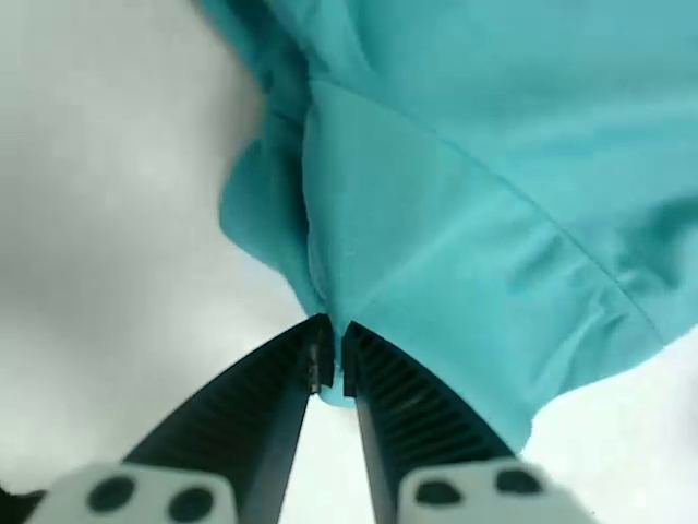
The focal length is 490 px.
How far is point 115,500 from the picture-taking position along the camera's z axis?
0.070 m

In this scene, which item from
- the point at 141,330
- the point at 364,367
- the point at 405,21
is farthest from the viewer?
the point at 141,330

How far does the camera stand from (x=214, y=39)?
0.486 ft

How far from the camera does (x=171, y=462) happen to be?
0.266 ft

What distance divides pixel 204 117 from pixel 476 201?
9.1 cm

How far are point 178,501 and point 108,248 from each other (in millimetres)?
119

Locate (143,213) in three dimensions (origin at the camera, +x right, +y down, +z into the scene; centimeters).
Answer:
(-7.1, -1.6, 16.3)

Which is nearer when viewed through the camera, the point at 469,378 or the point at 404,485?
the point at 404,485

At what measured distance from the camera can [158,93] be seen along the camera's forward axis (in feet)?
0.499

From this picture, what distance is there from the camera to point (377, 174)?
15.3 cm

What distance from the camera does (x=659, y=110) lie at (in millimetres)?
158

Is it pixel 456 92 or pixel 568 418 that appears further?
pixel 568 418

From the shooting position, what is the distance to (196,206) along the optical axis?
16.3 centimetres

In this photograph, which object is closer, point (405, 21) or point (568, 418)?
point (405, 21)

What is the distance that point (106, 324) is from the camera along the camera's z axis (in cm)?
17.4

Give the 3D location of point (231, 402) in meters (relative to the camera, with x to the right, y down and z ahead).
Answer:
(-0.025, 0.028, 0.098)

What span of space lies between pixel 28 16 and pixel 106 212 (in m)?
0.061

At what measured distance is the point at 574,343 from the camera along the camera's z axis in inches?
6.95

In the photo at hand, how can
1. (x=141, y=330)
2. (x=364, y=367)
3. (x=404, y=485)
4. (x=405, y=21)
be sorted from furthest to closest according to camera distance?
(x=141, y=330) > (x=405, y=21) > (x=364, y=367) > (x=404, y=485)

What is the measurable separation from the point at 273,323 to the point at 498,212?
0.087m

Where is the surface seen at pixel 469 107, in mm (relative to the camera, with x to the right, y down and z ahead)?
(34, -49, 155)

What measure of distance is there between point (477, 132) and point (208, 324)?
113mm

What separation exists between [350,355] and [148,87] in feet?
0.338
